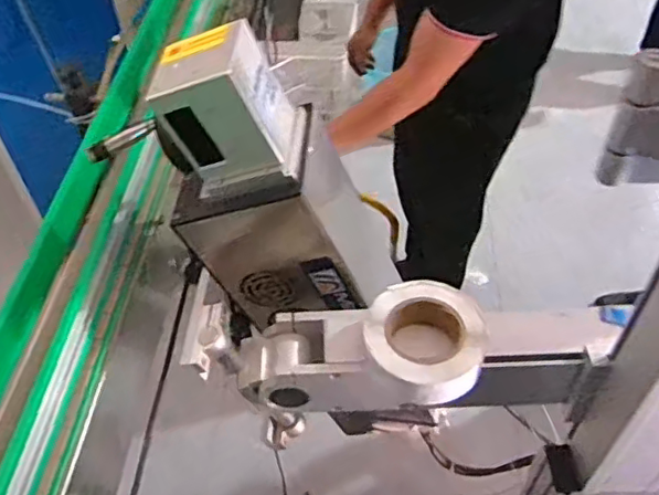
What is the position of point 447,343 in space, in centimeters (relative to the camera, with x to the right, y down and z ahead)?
(13.5, 10.9, 73.8)

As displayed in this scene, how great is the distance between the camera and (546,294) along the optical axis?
83.05 inches

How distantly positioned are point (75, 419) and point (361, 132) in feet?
3.83

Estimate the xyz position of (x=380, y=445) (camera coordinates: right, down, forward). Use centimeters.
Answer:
(13.1, 51.4, 166.9)

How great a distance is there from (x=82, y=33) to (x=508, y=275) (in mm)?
1493

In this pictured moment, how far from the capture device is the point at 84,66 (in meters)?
1.45

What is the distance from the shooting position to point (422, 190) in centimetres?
172.1

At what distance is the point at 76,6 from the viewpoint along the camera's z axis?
4.546 ft

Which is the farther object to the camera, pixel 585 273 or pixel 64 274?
pixel 585 273

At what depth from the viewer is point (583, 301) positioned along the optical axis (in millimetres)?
2078

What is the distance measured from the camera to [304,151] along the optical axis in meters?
0.71

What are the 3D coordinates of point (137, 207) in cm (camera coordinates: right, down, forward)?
(-26.5, -5.6, 87.7)

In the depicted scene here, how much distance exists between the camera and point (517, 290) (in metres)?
2.15

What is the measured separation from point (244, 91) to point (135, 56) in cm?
50.4

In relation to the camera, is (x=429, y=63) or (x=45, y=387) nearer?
(x=45, y=387)

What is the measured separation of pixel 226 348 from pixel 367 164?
1120 mm

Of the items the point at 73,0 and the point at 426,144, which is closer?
the point at 73,0

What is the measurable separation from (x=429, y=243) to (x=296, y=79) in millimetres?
947

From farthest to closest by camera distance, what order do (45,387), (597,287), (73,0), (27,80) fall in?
(597,287), (27,80), (73,0), (45,387)

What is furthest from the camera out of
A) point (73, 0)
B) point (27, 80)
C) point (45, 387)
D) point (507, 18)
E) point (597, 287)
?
point (597, 287)

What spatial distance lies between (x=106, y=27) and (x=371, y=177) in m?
0.78

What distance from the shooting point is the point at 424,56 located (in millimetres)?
1379

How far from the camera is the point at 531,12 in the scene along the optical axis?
4.001 ft
